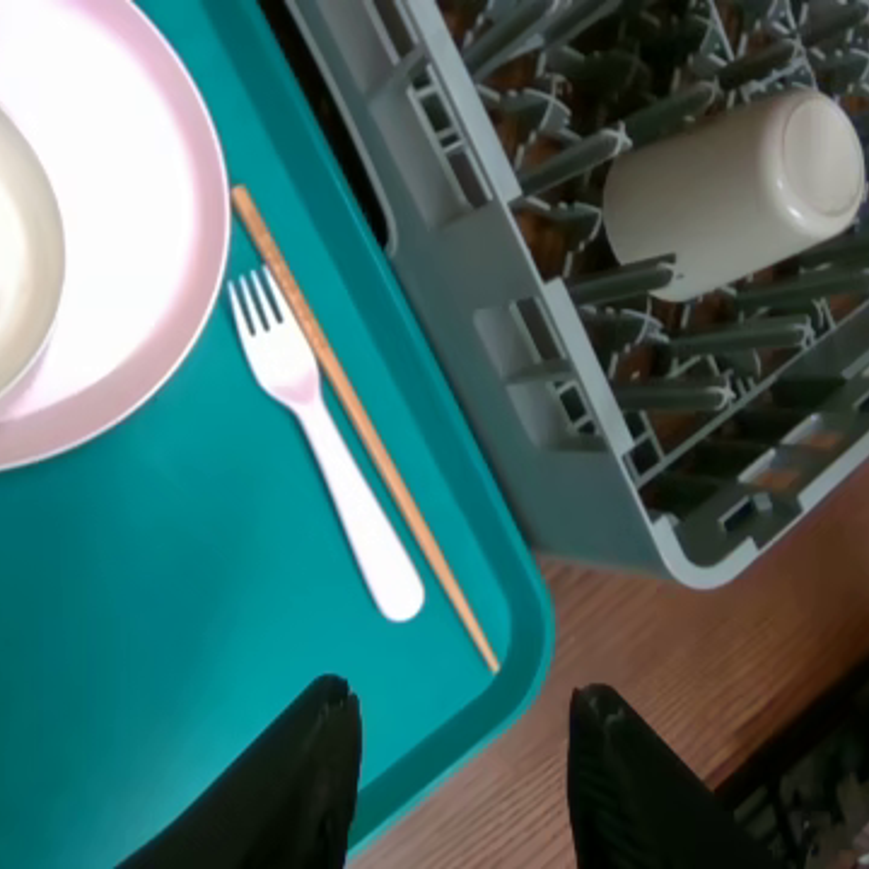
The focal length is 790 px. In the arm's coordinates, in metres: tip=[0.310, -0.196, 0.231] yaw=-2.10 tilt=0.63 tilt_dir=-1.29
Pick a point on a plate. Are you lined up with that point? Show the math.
Plate: pixel (73, 63)
Going straight down, the gripper lands at: (190, 510)
Gap right in the image: about -0.043 m
Gap up in the image: about 0.163 m
Image right, in the arm's axes = (cos(yaw), sin(yaw)) = (cos(-2.10), sin(-2.10)) = (-0.505, -0.863)
Image up, in the arm's axes = (-sin(yaw), cos(yaw)) = (0.863, -0.505)
Move = gap right * image right + gap up * image up = -0.043 * (-0.505, -0.863) + 0.163 * (0.863, -0.505) = (0.162, -0.045) m
New position = tip + move = (0.310, -0.196) + (0.162, -0.045) = (0.472, -0.241) m
Distance to move = sqrt(0.162^2 + (-0.045)^2) = 0.168 m
Lined up (within 0.02 m)? 0.168 >= 0.02, so no
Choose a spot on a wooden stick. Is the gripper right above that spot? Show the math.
Wooden stick: pixel (261, 237)
Going straight down, the gripper lands at: (190, 510)
Gap right in the image: about 0.025 m
Gap up in the image: about 0.108 m
Image right, in the arm's axes = (cos(yaw), sin(yaw)) = (cos(-2.10), sin(-2.10)) = (-0.505, -0.863)
Image up, in the arm's axes = (-sin(yaw), cos(yaw)) = (0.863, -0.505)
Move = gap right * image right + gap up * image up = 0.025 * (-0.505, -0.863) + 0.108 * (0.863, -0.505) = (0.081, -0.076) m
New position = tip + move = (0.310, -0.196) + (0.081, -0.076) = (0.391, -0.272) m
Distance to move = sqrt(0.081^2 + (-0.076)^2) = 0.111 m
Lined up (within 0.02 m)? 0.111 >= 0.02, so no
